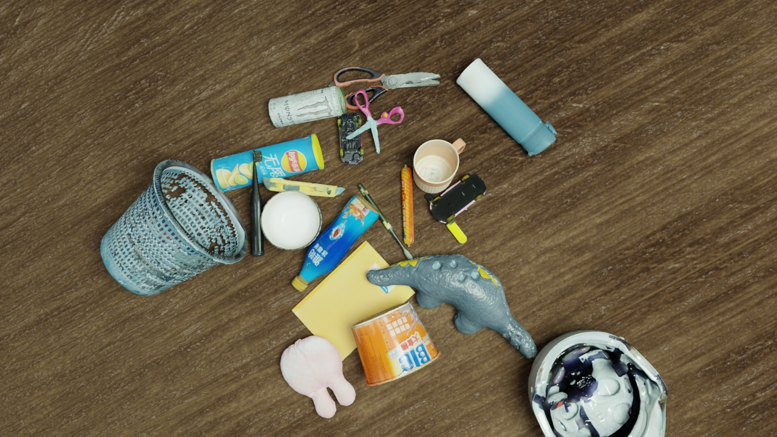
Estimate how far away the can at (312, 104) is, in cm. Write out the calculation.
Edges: (269, 115), (345, 99)
True span across the view: about 15.4 cm
Span in the image = sqrt((345 - 269)^2 + (115 - 99)^2) = 78 px
Focal length: about 560 px
Depth = focal length * true span / span in the image = 560 * 15.4 / 78 = 110.6 cm
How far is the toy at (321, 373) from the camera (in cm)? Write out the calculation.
Edges: (288, 346), (333, 415)
True span across the view: about 16.1 cm
Span in the image = sqrt((333 - 288)^2 + (415 - 346)^2) = 82 px
Depth = focal length * true span / span in the image = 560 * 16.1 / 82 = 110.0 cm
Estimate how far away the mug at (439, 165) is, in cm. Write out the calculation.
Edges: (438, 139), (438, 193)
True span across the view: about 10.3 cm
Span in the image = 193 - 139 = 54 px
Depth = focal length * true span / span in the image = 560 * 10.3 / 54 = 106.8 cm
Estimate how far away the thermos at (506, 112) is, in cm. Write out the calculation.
Edges: (467, 67), (547, 147)
True span across the view: about 22.2 cm
Span in the image = sqrt((547 - 467)^2 + (147 - 67)^2) = 113 px
Depth = focal length * true span / span in the image = 560 * 22.2 / 113 = 110.0 cm
